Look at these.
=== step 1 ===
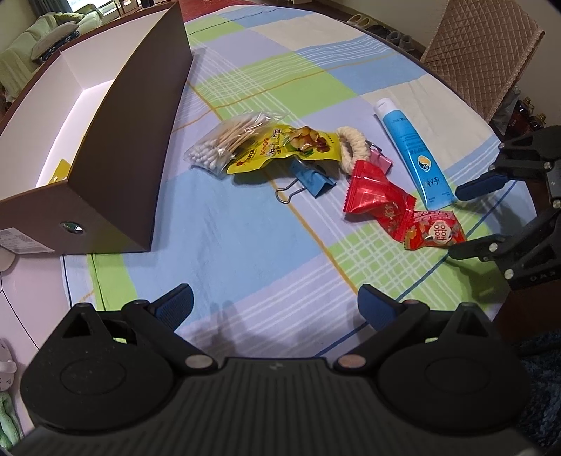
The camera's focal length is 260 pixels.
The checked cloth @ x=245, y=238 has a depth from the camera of 22.8cm.
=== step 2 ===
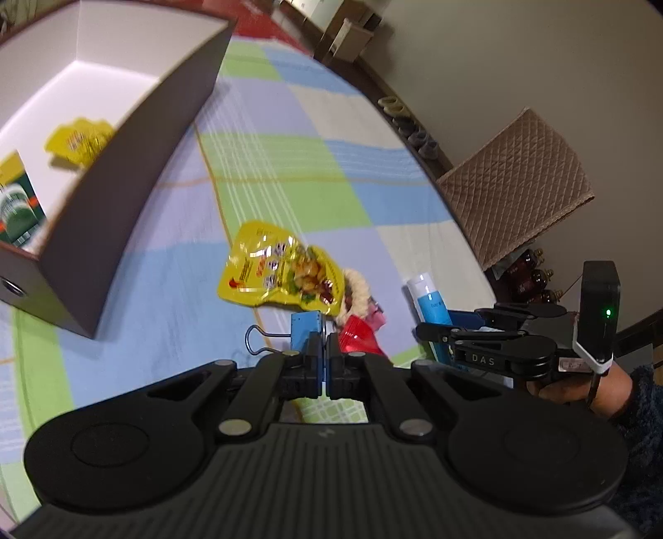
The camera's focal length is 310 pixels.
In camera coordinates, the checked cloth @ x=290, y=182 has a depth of 33.4cm.
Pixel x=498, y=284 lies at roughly 184.5cm from the camera.
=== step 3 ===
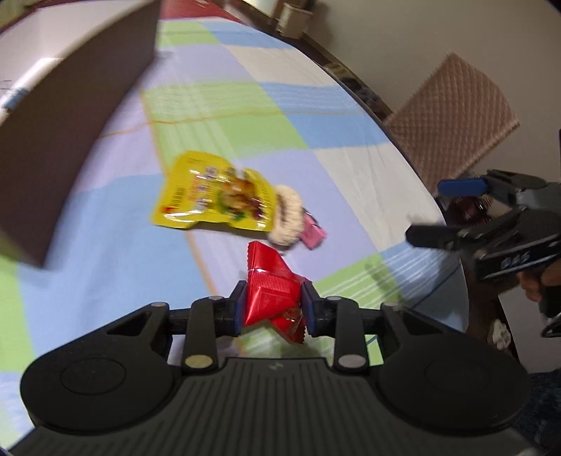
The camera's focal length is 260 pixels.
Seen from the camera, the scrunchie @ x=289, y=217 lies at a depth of 21.2cm.
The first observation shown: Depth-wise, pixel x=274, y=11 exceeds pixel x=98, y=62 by 12.9cm.
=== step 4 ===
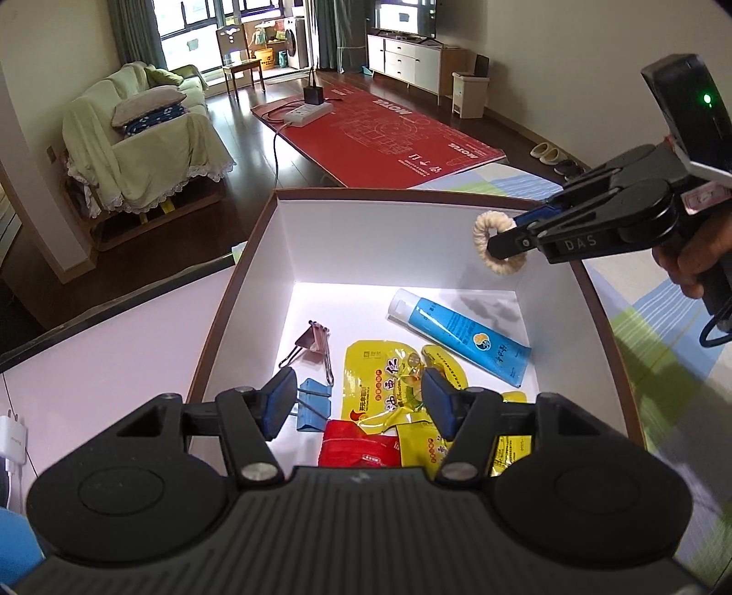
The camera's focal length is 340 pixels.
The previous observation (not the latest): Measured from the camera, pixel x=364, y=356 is 6.1cm away.
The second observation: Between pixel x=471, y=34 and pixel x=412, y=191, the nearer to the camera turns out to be pixel x=412, y=191.
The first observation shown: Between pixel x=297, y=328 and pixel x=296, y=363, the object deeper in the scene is pixel x=297, y=328.
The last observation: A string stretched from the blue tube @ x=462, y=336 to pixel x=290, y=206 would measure 18.9cm.
